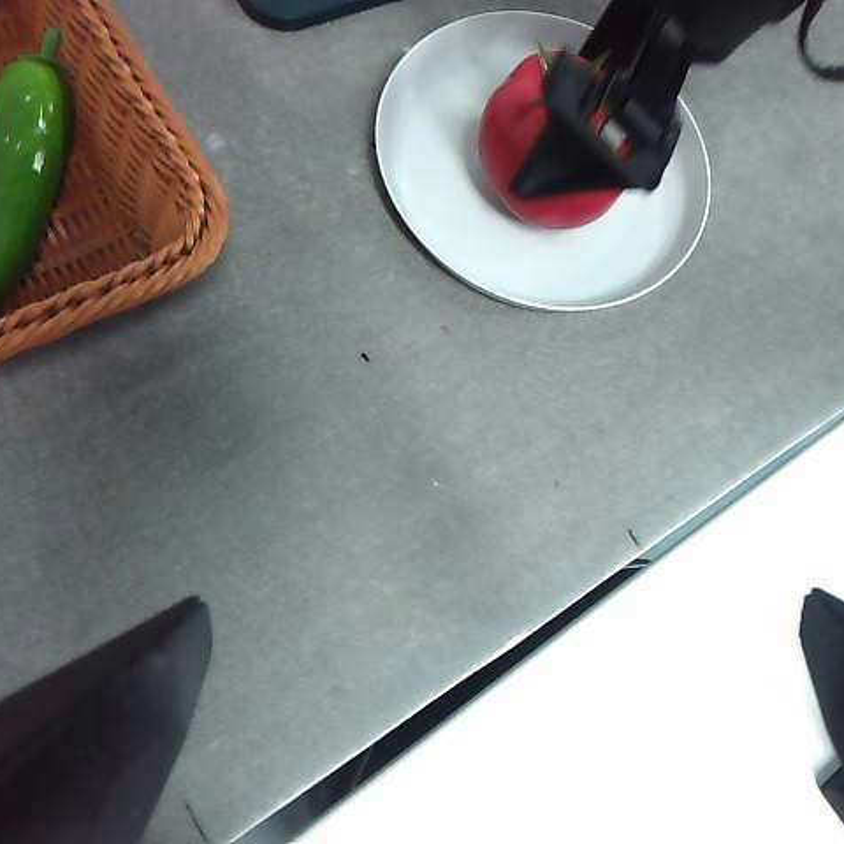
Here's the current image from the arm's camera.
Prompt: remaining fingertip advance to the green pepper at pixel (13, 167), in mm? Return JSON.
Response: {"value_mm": 250}

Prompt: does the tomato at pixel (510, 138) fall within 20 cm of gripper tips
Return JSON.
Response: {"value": false}

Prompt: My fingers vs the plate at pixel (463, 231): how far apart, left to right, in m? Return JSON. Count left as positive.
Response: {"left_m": 0.025}

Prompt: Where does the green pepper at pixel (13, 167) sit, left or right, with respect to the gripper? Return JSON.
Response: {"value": "left"}

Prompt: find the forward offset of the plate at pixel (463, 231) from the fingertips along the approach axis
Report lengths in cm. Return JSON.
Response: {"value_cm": 32.4}

